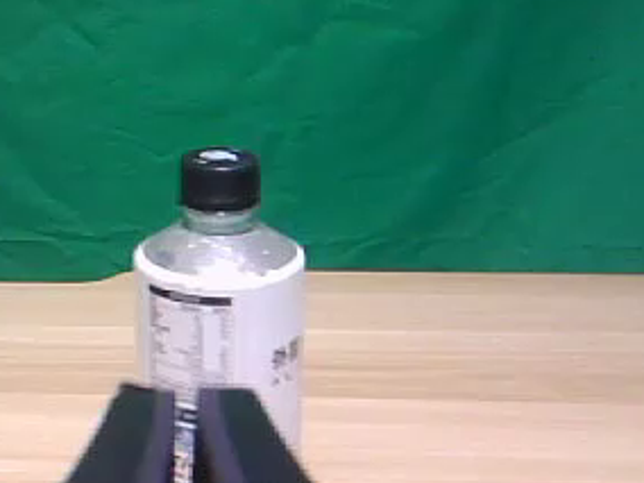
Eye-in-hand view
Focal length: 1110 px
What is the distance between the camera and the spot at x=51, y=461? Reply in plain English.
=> The distance from the camera to the spot at x=51, y=461 is 56.0 centimeters.
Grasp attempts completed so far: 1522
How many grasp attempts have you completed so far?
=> I have completed 1522 grasp attempts so far.
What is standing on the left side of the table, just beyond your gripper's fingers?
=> It is a bottle with a black cap and a white label.
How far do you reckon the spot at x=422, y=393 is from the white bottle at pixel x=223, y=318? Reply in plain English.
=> Measured in 3D, the distance from the spot at x=422, y=393 to the white bottle at pixel x=223, y=318 is 27.2 centimeters.
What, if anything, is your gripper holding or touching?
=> Nothing is clearly in my grip, and I can't tell from this view whether my fingers are touching the object in front of them.
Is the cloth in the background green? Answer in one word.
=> Yes
